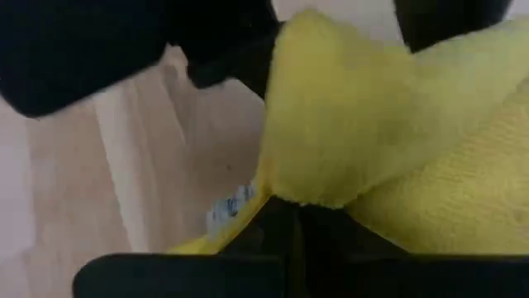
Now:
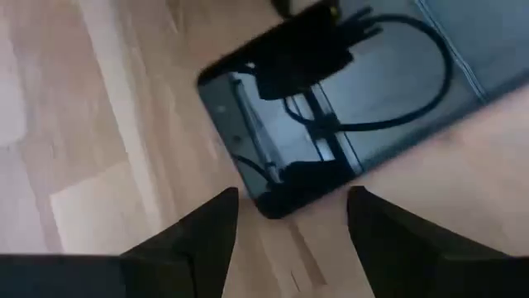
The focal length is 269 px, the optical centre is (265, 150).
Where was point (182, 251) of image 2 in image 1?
on the gripper
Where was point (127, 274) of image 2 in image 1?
on the gripper
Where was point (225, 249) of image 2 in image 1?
on the gripper
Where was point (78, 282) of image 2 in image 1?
on the gripper
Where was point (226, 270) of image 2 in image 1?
on the gripper
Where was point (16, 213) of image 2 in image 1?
out of view
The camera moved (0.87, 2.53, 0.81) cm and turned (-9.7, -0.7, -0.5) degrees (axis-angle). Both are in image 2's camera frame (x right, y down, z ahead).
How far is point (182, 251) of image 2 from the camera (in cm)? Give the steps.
Same point in image 1: it moves with the camera, so can't triangulate
Estimated depth ~ 5.8 cm
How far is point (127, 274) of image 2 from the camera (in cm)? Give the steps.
Same point in image 1: it moves with the camera, so can't triangulate
Estimated depth ~ 3.5 cm
